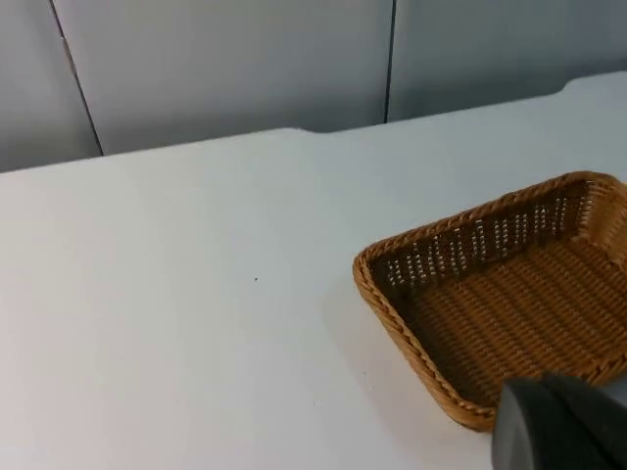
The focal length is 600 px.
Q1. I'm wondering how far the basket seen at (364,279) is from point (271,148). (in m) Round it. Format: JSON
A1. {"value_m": 0.31}

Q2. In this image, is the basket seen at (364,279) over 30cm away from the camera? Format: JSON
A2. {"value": true}

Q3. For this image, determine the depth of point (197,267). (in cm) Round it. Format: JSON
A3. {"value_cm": 62}

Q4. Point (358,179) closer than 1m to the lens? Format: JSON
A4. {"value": true}

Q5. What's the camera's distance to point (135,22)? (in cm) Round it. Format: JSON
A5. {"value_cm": 71}

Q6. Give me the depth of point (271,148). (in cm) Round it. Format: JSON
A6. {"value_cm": 77}

